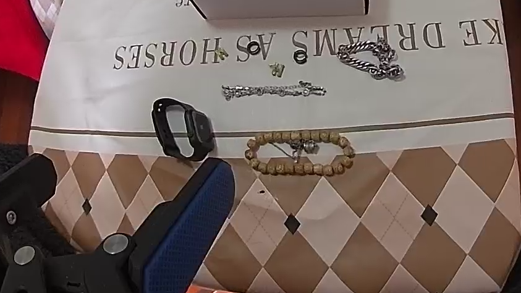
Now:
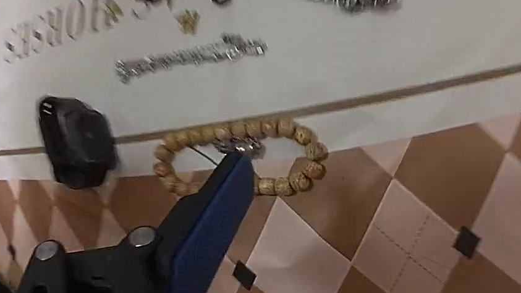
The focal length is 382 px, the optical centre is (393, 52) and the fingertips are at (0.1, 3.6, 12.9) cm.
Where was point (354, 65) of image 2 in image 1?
[375, 107]
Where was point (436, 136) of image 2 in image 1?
[417, 151]
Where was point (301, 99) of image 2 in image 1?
[343, 122]
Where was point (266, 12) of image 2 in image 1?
[327, 70]
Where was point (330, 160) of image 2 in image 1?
[356, 158]
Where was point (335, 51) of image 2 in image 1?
[366, 98]
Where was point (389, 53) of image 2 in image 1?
[396, 103]
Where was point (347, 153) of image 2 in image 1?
[366, 155]
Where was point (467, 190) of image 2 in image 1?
[432, 184]
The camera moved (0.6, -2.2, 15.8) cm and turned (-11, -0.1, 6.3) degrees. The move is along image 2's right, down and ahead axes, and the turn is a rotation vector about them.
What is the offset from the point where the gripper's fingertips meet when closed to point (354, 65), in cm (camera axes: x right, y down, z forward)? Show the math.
Match in image 1: (375, 107)
Lens distortion: small
Without the rotation = (375, 107) rotated by (11, 0.1, -6.3) degrees = (378, 35)
Disparity in y = 35 - 65 = -30 px
Pixels from centre = 35 - 52 = -17 px
Depth = (focal length · move down - pixels from centre · move ahead) / disparity = (382 · (-2.2) - (-17) · 15.8) / (-30) = (-840.4 - (-268.6)) / (-30) = -571.8 / (-30) = 19.1 cm
Right of the camera = (x - centre x) · depth / focal length = (354 - 393) · 19.1 / 382 = -2.0 cm
Down from the camera = (y - centre y) · depth / focal length = (65 - 52) · 19.1 / 382 = 0.7 cm
From the fingertips = (right, down, depth) - fingertips = (-2.0, 0.7, 19.1) - (0.1, 3.6, 12.9) = (-2.1, -2.9, 6.2) cm
Between the fingers? no
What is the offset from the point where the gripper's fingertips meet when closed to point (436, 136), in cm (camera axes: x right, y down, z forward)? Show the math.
Match in image 1: (417, 151)
Lens distortion: small
Without the rotation = (417, 151) rotated by (11, 0.1, -6.3) degrees = (423, 73)
Disparity in y = 73 - 136 = -63 px
Pixels from centre = 73 - 52 = 21 px
Depth = (focal length · move down - pixels from centre · move ahead) / disparity = (382 · (-2.2) - 21 · 15.8) / (-63) = (-840.4 - 331.8) / (-63) = -1172.2 / (-63) = 18.6 cm
Right of the camera = (x - centre x) · depth / focal length = (436 - 393) · 18.6 / 382 = 2.1 cm
Down from the camera = (y - centre y) · depth / focal length = (136 - 52) · 18.6 / 382 = 4.1 cm
From the fingertips = (right, down, depth) - fingertips = (2.1, 4.1, 18.6) - (0.1, 3.6, 12.9) = (2.0, 0.5, 5.7) cm
Between the fingers? no
